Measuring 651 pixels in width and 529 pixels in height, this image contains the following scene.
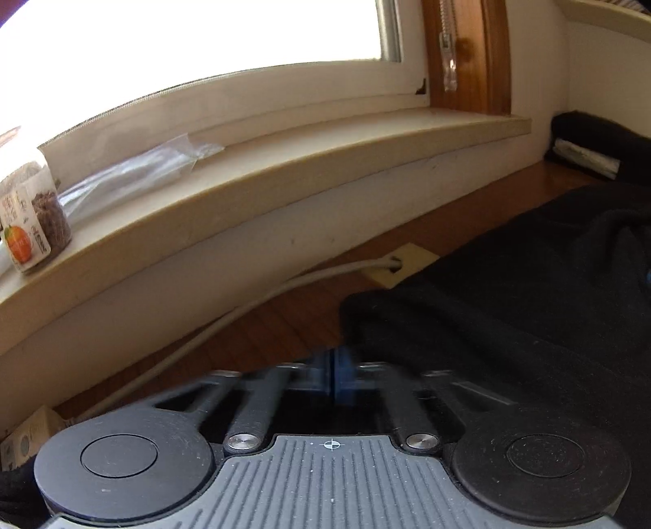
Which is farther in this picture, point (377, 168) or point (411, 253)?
point (411, 253)

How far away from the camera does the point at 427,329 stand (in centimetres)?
16.4

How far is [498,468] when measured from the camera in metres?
0.047

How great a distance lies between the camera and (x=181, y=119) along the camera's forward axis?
23.2 centimetres

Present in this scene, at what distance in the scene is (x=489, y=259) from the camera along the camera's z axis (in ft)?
0.781

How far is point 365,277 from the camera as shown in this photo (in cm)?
26.9

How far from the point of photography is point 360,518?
0.037m

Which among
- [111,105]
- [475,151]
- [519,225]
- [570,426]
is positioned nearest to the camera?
[570,426]

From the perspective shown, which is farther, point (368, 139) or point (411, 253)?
point (411, 253)

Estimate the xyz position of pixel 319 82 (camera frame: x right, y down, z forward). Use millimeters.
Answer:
(-16, -223, 303)

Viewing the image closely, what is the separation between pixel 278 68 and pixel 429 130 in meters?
0.171

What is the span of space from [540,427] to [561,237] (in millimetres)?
285

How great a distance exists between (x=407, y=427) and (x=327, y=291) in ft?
0.637

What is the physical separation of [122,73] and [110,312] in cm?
22.3

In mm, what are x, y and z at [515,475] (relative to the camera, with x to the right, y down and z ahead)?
(37, 41, 44)

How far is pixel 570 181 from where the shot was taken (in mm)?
465

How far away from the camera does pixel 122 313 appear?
0.169 metres

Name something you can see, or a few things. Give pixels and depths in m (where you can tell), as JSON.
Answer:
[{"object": "wooden desk", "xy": [285, 322], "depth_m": 0.232}, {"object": "small beige wall plate", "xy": [401, 265], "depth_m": 0.278}, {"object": "pale cable", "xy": [245, 308]}, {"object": "clear plastic bag", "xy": [134, 175]}, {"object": "window sill", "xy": [326, 163]}, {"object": "jar", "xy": [35, 220]}]
